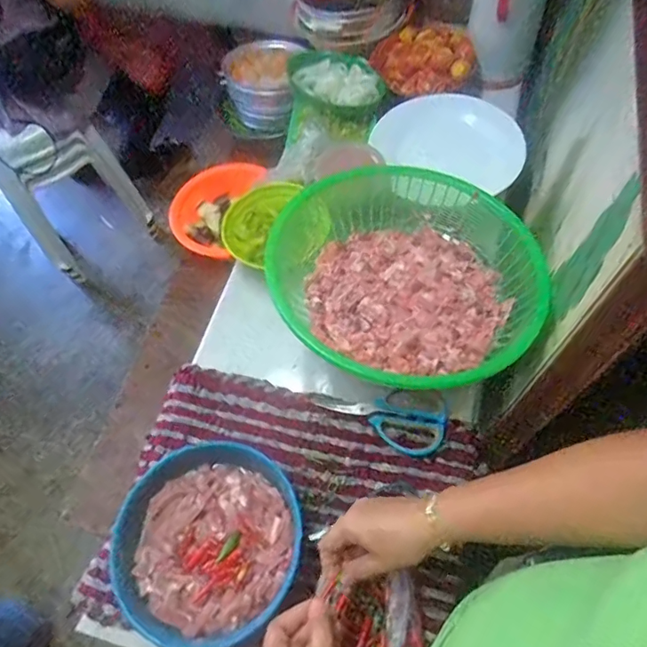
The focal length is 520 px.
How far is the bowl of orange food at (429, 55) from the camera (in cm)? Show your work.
Edge pixels: (369, 60), (476, 60)
Actual size ≈ 19.6 cm
Size in pixels = 476 - 369 = 107 px
Distance from the camera = focal length × actual size / size in pixels = 520 × 19.6 / 107 = 95.3 cm
